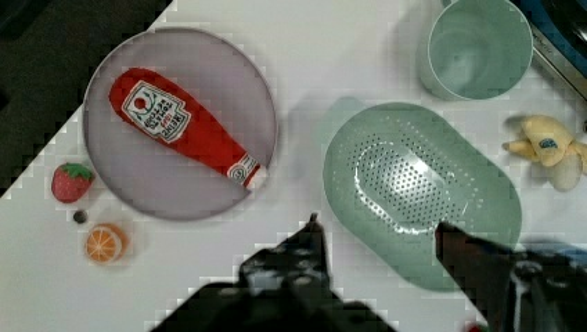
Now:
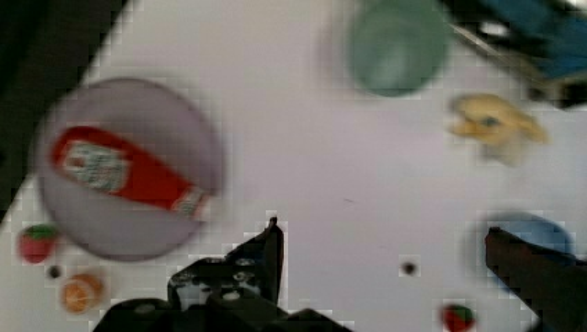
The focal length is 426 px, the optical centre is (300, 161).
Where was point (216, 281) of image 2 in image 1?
on the gripper
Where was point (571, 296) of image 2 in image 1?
on the gripper
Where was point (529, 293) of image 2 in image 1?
on the gripper
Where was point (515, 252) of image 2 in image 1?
on the gripper
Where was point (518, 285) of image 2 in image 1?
on the gripper
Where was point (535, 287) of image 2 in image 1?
on the gripper
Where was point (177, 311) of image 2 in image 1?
on the gripper
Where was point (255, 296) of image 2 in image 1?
on the gripper
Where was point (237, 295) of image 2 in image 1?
on the gripper
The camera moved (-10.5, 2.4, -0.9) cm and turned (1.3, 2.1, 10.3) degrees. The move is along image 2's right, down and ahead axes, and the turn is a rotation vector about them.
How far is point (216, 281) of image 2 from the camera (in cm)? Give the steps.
Match in image 1: it moves with the camera, so can't triangulate
Depth ≈ 11.2 cm
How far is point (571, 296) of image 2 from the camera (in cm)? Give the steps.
Match in image 1: it moves with the camera, so can't triangulate
Depth ≈ 12.0 cm
